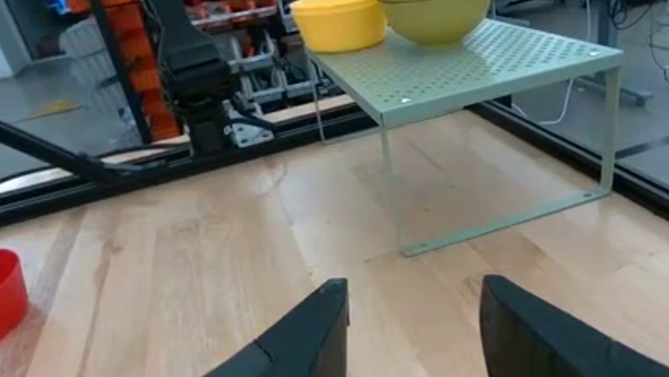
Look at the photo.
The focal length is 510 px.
- When you look at this picture and think about how far things are from the camera, which would you say is nearer, pixel (141, 294) or pixel (470, 297)?
- Of pixel (141, 294) and pixel (470, 297), the one in front from the camera's view is pixel (470, 297).
- Pixel (343, 305) and pixel (10, 141): which one is nearer to the camera?
- Of pixel (343, 305) and pixel (10, 141), nearest the camera position is pixel (343, 305).
- What's the camera depth reading for pixel (322, 321)? Give it in centimeters. A rough figure will do.
- The picture puts pixel (322, 321) at a depth of 8 centimeters.
- Please estimate how far pixel (470, 297) lies from pixel (343, 305). Give it in centimeters. A rough figure will do.
- The direct distance between pixel (470, 297) and pixel (343, 305) works out to 32 centimeters.
